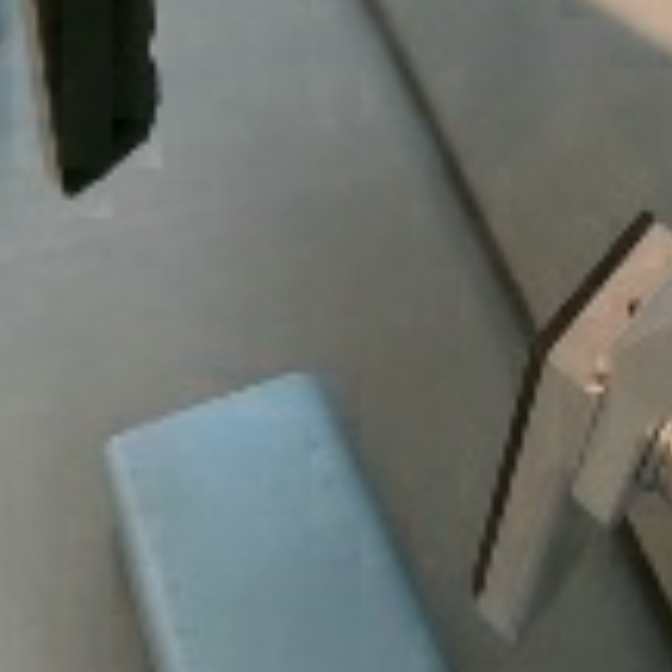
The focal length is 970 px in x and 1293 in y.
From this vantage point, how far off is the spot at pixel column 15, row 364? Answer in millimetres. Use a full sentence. Looking through the camera, the spot at pixel column 15, row 364 is about 241 mm away.
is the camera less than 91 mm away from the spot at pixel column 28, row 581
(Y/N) N
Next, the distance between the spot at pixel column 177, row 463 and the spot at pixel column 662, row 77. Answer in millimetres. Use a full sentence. The vector from the spot at pixel column 177, row 463 to the spot at pixel column 662, row 77 has a length of 136 mm.
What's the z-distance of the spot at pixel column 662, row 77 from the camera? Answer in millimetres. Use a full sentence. The estimated depth of the spot at pixel column 662, row 77 from the camera is 247 mm.
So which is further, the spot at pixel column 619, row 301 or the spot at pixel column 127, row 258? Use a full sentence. Of the spot at pixel column 619, row 301 and the spot at pixel column 127, row 258, the one with the larger depth is the spot at pixel column 127, row 258.
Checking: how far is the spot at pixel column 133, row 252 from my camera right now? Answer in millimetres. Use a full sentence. In this image, the depth of the spot at pixel column 133, row 252 is roughly 268 mm.
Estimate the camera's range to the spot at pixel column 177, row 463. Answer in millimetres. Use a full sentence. Relative to the camera, the spot at pixel column 177, row 463 sits at a depth of 202 mm.
